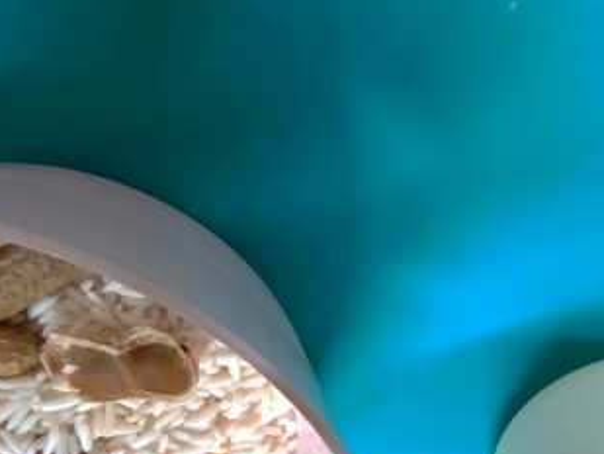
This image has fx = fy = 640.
From where this photo was taken, how far away is the point at [509, 139]? Answer: Roughly 10.9 cm
Can you tell how far the point at [409, 378] is from the camera? Answer: Roughly 12.9 cm
Would the point at [255, 257] be more than 20 cm from the camera in this shot? Answer: No
what depth is the point at [129, 210] at Answer: Roughly 9.6 cm
How far into the scene is the point at [474, 92], counting from the camera? Answer: Roughly 10.6 cm
Tell me the distance from the viewpoint to the point at [194, 108]. Answer: Roughly 10.7 cm
How far from the camera would you say the point at [558, 202] is? Answer: Roughly 11.4 cm
